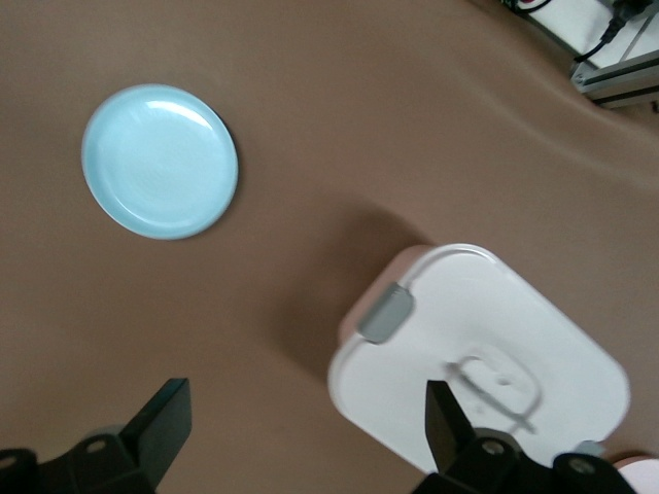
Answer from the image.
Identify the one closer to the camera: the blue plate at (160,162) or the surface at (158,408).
The surface at (158,408)
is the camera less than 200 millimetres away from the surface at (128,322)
No
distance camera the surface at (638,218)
587 millimetres
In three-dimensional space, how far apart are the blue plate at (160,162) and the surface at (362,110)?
268 millimetres
